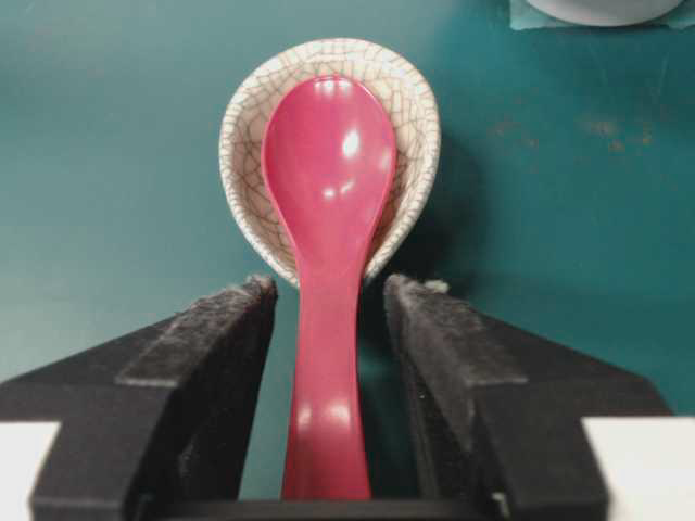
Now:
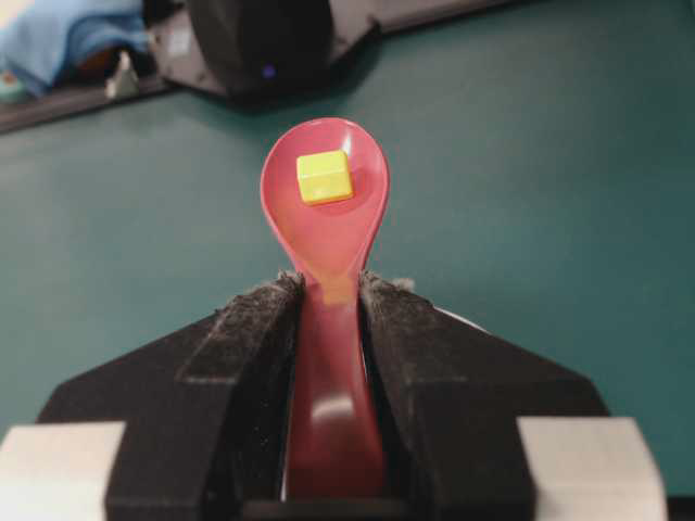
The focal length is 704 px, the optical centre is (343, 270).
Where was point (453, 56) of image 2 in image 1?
out of view
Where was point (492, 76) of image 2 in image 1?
out of view
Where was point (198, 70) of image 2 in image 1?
out of view
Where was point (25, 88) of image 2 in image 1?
out of view
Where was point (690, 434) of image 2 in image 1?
out of view
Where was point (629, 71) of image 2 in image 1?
out of view
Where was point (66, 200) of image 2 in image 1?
out of view
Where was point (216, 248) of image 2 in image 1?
out of view
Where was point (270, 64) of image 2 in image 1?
out of view
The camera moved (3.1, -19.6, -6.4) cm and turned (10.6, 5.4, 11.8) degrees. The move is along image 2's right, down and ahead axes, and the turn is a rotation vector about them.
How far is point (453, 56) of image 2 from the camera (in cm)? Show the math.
In image 1: out of view, so can't triangulate
Estimated depth ≈ 62.4 cm
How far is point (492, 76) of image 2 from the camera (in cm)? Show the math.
In image 1: out of view, so can't triangulate
Estimated depth ≈ 59.6 cm
